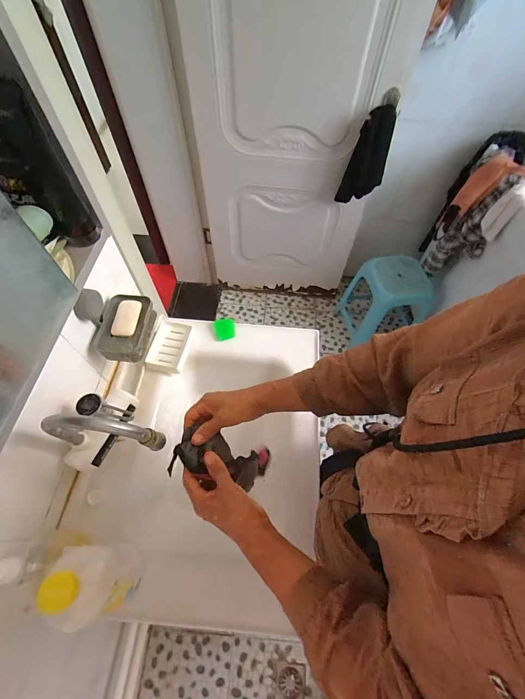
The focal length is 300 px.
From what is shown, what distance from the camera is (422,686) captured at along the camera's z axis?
239 millimetres

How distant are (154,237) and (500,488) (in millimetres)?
2045

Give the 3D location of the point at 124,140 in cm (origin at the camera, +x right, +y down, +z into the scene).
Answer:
(-62.6, -95.2, 138.2)

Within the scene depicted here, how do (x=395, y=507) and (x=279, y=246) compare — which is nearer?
(x=395, y=507)

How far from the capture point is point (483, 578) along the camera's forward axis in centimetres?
18.9

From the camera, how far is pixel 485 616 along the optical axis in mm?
187

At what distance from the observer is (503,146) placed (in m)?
1.136

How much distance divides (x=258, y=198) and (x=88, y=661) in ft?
5.108

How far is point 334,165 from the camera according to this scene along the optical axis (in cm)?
118.5

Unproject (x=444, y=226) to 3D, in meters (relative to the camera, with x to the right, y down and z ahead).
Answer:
(0.762, -0.514, 1.271)

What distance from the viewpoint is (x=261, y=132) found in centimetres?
113.2

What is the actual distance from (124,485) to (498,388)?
653 mm

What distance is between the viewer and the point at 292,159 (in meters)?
1.185

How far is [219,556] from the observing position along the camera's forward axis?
22.06 inches

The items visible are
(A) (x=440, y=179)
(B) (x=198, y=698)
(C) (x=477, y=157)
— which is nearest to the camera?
(B) (x=198, y=698)

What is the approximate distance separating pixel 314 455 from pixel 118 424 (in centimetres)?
45.8

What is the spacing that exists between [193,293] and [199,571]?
1.592 metres

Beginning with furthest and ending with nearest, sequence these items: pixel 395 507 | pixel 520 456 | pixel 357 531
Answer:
pixel 357 531, pixel 395 507, pixel 520 456

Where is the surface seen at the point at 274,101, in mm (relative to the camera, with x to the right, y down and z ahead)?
(42, -846, 1037)

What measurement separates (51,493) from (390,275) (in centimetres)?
137.0

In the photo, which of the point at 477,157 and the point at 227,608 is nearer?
the point at 227,608

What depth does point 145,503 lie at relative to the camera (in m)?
0.608
